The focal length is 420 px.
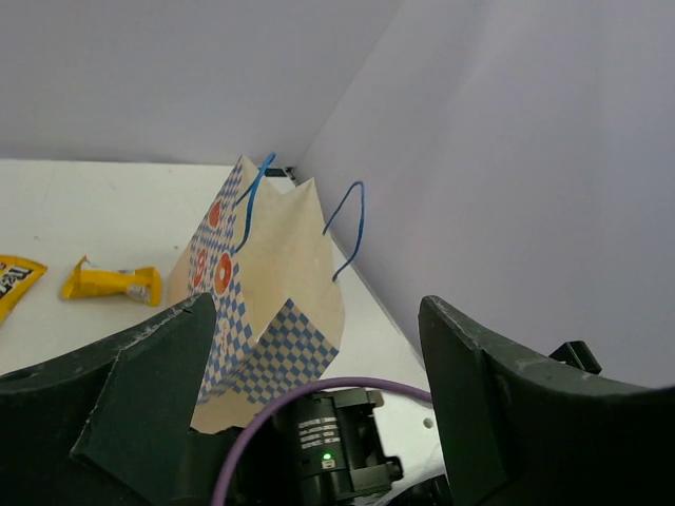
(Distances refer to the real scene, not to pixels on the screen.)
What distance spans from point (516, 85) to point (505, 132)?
80 mm

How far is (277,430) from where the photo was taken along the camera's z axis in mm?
289

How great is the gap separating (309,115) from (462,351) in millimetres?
979

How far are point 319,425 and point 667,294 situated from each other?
2.059ft

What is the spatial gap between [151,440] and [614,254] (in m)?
0.759

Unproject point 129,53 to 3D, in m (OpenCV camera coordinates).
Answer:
(-0.316, -0.321, 0.646)

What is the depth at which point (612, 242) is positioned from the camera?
0.664 meters

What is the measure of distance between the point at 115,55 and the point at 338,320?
1.808 ft

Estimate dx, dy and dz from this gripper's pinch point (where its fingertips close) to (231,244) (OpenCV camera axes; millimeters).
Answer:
(-97, -30, 284)

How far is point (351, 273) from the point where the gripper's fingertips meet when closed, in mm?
819

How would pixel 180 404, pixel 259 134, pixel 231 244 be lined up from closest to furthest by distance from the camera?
pixel 180 404
pixel 231 244
pixel 259 134

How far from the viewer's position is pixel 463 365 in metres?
0.099

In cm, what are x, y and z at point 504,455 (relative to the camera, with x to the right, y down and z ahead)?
(3.2, 3.7, 7.6)

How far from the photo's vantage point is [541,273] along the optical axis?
0.749 meters

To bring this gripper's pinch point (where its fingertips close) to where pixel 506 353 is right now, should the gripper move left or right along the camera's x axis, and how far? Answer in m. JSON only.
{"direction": "right", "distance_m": 0.044}

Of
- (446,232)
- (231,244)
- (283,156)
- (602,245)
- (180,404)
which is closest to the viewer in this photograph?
(180,404)

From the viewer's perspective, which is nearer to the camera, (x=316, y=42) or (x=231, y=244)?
(x=231, y=244)

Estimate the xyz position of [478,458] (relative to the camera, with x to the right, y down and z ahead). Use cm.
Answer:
(3.2, 4.4, 8.9)

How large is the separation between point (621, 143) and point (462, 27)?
14.22 inches

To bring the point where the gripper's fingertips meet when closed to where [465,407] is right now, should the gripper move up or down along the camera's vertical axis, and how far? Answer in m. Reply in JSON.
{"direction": "down", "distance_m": 0.019}

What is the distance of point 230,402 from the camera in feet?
1.722

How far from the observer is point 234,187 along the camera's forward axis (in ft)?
1.681

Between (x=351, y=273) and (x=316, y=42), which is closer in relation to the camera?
(x=316, y=42)

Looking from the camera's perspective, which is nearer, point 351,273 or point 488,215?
point 488,215

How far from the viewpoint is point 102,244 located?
2.183 ft

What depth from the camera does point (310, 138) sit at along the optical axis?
107.5 centimetres

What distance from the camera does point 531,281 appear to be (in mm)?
764
